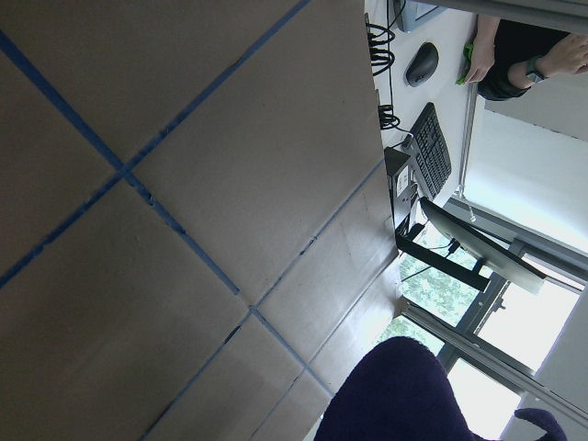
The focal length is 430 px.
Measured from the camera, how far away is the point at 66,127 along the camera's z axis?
373 millimetres

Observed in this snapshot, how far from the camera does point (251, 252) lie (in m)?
0.670

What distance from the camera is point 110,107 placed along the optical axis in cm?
39.5

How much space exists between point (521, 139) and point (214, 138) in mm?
2185

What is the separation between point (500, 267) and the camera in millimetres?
1100

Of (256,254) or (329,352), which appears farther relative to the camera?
(329,352)

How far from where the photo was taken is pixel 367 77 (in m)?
0.691

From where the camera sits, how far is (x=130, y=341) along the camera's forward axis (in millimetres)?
555

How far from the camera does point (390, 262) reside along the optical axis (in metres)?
1.205

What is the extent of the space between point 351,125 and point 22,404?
59.6cm

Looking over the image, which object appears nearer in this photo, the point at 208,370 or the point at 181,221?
the point at 181,221

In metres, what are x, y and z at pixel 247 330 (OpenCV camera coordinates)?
(-0.085, 0.194, 0.772)

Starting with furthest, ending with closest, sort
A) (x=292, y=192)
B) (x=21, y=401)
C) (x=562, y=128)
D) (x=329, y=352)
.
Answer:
(x=562, y=128)
(x=329, y=352)
(x=292, y=192)
(x=21, y=401)

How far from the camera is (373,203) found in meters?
0.931

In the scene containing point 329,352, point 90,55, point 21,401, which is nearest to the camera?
point 90,55

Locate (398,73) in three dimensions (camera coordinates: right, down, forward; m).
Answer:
(0.234, -0.336, 0.963)

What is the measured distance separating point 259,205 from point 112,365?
0.290 meters

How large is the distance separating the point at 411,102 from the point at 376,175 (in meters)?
0.308

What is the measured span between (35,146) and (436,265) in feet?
3.598

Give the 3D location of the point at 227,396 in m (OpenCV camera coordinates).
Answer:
(-0.130, 0.338, 0.832)

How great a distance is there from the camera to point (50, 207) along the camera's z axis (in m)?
0.394

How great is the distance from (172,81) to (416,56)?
28.70 inches

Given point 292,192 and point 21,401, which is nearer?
point 21,401
